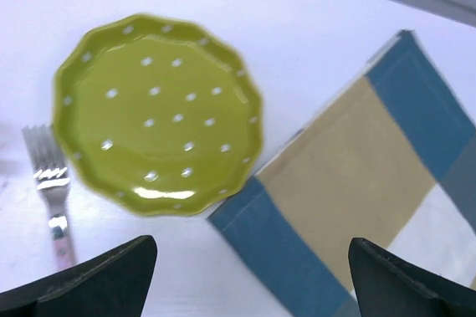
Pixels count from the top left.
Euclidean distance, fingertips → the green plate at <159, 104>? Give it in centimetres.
23 cm.
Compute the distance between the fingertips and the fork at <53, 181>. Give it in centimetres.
24 cm.
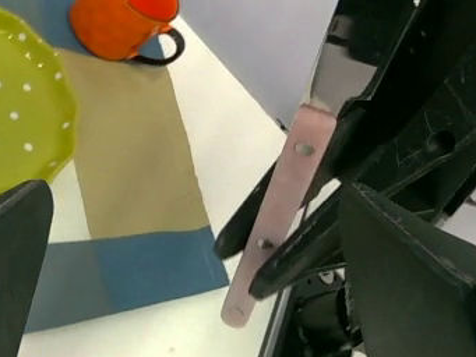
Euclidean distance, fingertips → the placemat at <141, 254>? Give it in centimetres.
37 cm.
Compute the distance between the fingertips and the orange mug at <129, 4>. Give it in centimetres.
40 cm.
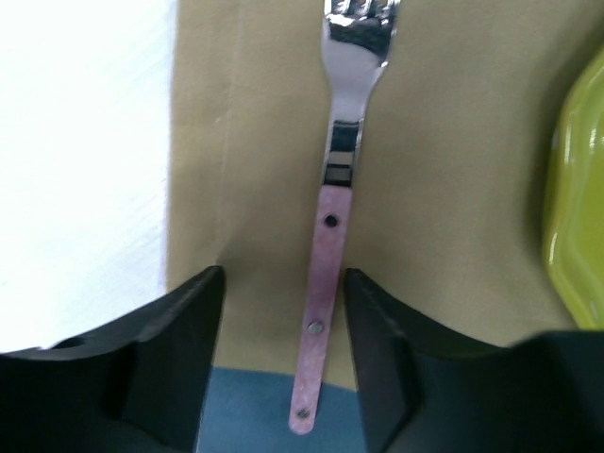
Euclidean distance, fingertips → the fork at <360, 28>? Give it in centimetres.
9 cm.
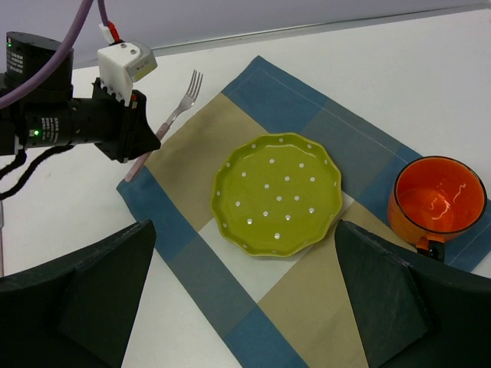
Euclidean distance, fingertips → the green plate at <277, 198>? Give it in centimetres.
30 cm.
